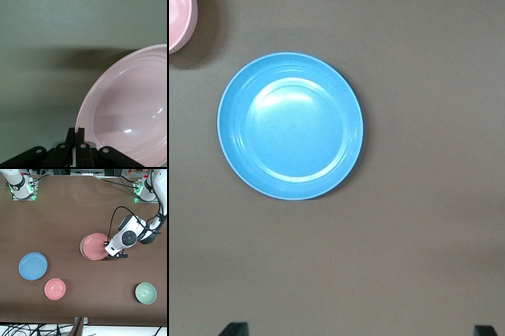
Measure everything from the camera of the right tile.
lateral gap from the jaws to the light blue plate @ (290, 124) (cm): left 12.5
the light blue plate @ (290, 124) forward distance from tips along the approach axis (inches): 15.2
